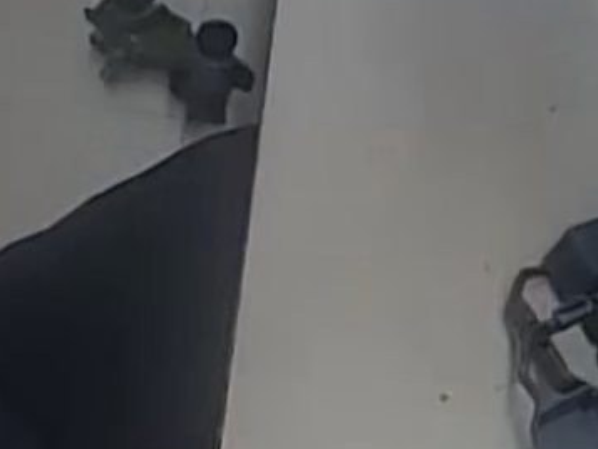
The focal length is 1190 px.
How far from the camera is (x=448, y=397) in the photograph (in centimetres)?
42.5

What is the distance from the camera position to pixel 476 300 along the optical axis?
17.34 inches

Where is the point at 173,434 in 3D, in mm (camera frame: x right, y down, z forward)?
(-78, 130, 728)

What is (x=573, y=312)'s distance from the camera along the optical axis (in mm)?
409

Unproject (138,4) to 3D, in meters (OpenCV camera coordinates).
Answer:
(-0.175, -0.238, 1.309)

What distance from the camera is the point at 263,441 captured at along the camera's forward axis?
1.346 feet

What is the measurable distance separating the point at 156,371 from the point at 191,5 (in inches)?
25.96

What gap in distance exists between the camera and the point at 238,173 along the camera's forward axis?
662 mm

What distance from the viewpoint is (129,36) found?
130.1cm

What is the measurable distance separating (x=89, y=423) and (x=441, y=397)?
1.184 ft

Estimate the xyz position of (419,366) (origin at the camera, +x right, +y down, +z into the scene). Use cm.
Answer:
(4.3, 5.1, 42.7)

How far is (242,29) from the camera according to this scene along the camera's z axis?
4.240 ft

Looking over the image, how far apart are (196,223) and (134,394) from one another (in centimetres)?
12.0

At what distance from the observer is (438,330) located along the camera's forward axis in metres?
0.435

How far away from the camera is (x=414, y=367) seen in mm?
427

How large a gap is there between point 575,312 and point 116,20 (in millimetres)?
969

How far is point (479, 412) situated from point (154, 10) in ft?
3.144

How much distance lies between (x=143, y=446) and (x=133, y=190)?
0.165 meters
